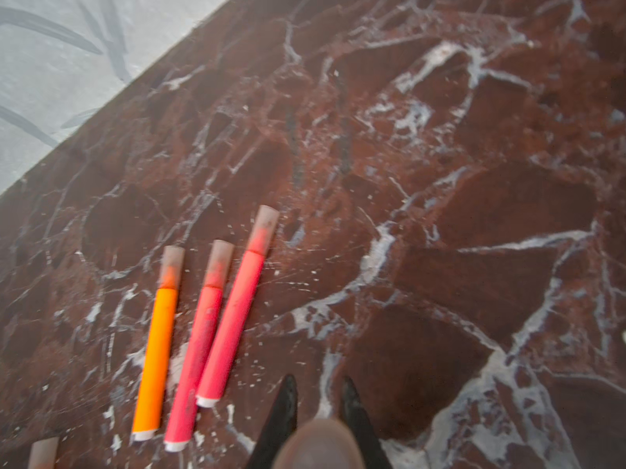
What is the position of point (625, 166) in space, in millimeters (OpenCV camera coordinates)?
(157, -32, 133)

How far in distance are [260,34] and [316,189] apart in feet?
0.788

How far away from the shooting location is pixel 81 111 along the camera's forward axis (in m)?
0.494

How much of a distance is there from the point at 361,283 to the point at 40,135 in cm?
67.8

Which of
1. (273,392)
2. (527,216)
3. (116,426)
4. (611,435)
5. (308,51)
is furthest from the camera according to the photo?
(308,51)

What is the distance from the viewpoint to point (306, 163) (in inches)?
8.67

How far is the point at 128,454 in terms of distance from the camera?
19.3cm

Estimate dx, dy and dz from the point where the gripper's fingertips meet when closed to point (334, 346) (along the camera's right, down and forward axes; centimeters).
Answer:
(1.4, 1.2, 6.6)

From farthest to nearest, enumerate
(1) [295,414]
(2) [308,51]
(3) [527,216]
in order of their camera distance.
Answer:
(2) [308,51] → (3) [527,216] → (1) [295,414]

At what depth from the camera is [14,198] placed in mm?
488

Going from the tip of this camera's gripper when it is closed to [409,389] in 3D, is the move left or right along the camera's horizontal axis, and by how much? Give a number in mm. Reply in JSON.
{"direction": "right", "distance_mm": 51}

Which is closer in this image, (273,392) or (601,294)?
(601,294)

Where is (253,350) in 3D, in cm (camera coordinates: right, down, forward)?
(-4.1, 7.4, 18.0)

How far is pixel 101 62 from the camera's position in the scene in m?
0.448

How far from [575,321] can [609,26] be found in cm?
17.0

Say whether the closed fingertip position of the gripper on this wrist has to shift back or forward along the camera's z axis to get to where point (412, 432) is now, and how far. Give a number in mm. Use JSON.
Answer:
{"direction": "forward", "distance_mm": 36}

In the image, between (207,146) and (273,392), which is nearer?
(273,392)

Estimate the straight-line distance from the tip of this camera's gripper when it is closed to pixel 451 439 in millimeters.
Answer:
82

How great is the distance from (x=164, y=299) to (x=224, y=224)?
75 millimetres

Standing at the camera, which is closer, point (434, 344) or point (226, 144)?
point (434, 344)

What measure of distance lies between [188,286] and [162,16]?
1.444 feet

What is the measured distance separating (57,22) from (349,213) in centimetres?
53.9

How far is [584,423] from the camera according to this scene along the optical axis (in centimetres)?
10.8

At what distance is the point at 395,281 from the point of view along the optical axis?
0.158 m

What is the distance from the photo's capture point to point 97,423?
0.708 ft

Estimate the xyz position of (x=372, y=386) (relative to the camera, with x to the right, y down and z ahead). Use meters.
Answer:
(0.033, 0.078, 0.144)

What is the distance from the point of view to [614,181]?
0.132 metres
